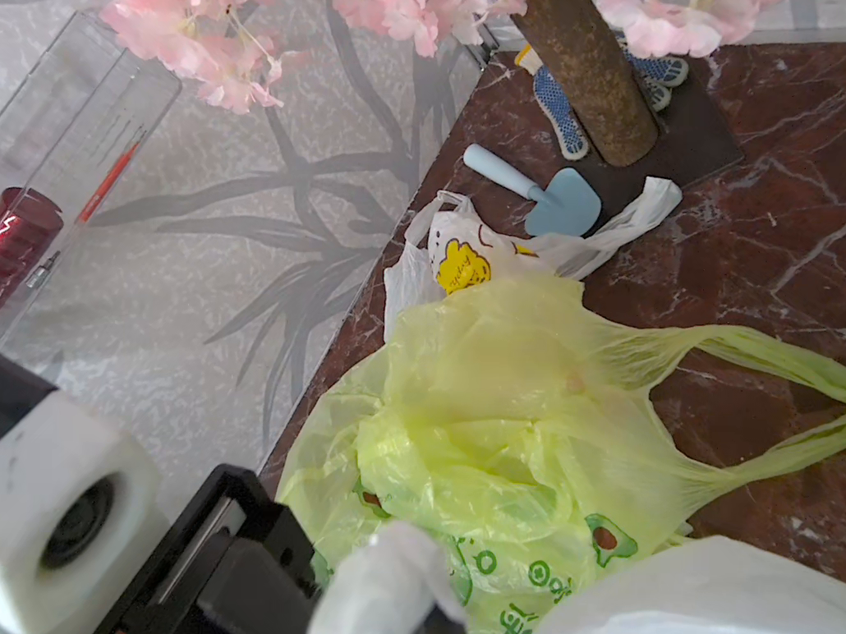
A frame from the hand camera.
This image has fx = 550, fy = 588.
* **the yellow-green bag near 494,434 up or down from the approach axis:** down
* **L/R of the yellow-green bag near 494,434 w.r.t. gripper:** right
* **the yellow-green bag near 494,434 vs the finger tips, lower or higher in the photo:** higher
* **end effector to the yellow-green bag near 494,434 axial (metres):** 0.261
